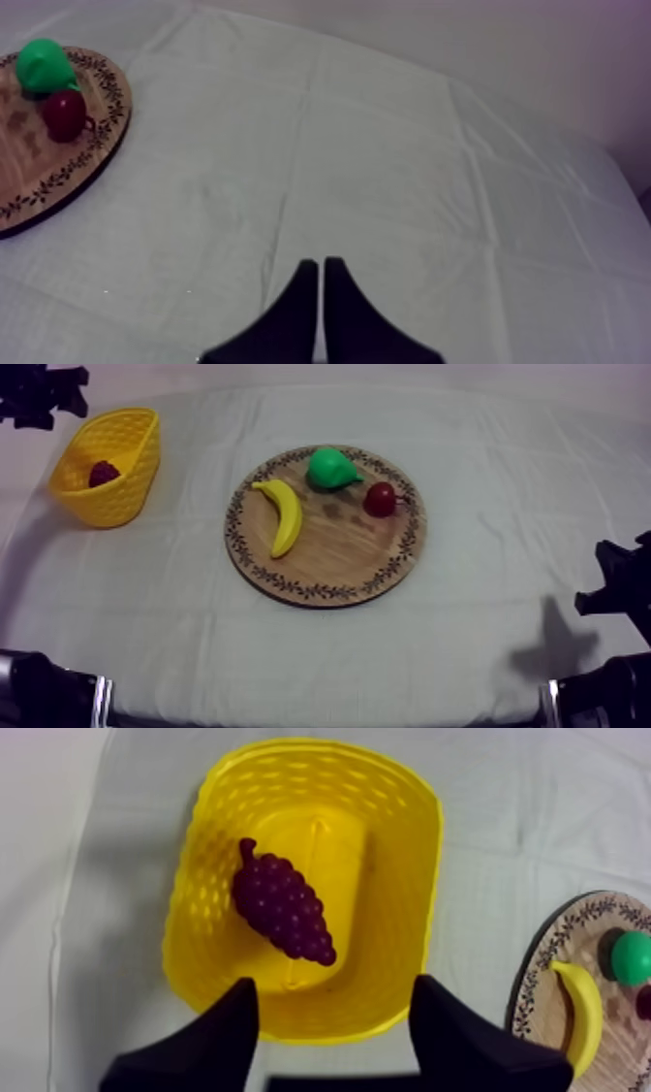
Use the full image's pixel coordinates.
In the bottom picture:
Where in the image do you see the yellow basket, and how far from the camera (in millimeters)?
(425, 854), 287 millimeters

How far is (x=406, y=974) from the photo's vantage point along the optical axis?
0.276m

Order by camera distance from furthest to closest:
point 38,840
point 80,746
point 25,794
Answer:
point 80,746 → point 38,840 → point 25,794

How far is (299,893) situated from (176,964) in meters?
0.125

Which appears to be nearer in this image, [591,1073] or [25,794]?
[25,794]

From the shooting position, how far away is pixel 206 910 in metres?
0.320

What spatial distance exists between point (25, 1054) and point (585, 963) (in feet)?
2.374

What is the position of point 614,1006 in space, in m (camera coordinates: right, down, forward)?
(0.383, 0.125, 0.375)

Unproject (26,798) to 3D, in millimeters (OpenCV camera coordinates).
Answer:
(-313, -121, 286)

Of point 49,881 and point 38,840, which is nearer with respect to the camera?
point 38,840

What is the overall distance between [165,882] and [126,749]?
18.7 centimetres

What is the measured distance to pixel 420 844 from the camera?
0.298 meters

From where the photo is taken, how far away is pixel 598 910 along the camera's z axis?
37.8 cm

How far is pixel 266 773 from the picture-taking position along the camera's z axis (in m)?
0.313

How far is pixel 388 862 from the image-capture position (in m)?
0.359

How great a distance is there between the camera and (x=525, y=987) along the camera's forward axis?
366mm

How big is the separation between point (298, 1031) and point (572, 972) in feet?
1.025

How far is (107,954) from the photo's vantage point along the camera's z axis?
0.365 metres
